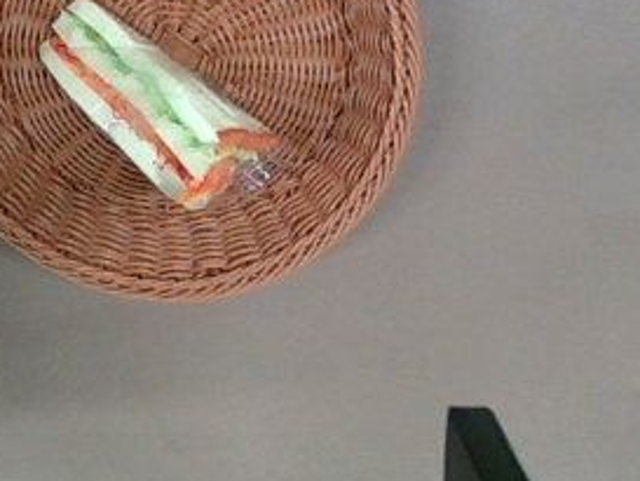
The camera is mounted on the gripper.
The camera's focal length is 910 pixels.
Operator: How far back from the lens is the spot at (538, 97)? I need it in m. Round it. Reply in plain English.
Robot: From the lens, the spot at (538, 97) is about 0.60 metres away.
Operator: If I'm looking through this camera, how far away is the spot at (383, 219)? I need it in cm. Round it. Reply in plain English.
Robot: Seen from the camera, the spot at (383, 219) lies at a depth of 62 centimetres.
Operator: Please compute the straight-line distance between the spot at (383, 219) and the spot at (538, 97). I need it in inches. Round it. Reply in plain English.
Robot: The actual distance between the spot at (383, 219) and the spot at (538, 97) is close to 5 inches.
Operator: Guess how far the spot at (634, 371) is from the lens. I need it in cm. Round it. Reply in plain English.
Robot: The range from the camera to the spot at (634, 371) is 69 centimetres.
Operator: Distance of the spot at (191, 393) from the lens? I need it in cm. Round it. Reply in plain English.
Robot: The range from the camera to the spot at (191, 393) is 67 centimetres.
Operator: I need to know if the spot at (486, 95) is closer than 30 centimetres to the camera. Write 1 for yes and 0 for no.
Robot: 0
